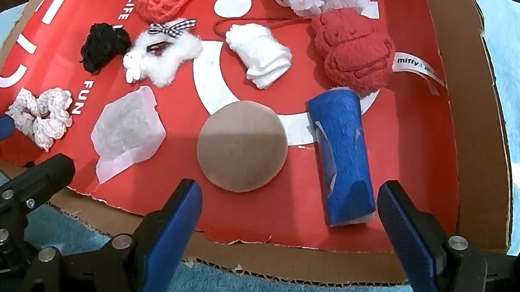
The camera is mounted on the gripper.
(1) Suppose I rotate this shot 90° clockwise to make it portrait. Will the white pouch near (128, 133) sit lower or higher in the frame than the blue roll near (341, 157)?
Solution: higher
(2) If a robot asked for the item further left, in the camera's view, chose wrongly, which did it take, the tan dome near (242, 145) or the red sponge near (352, 50)?
Solution: the red sponge
(3) Is the x-value of the white pouch near (128, 133) larger than that of the tan dome near (242, 145) in the image?
Solution: no
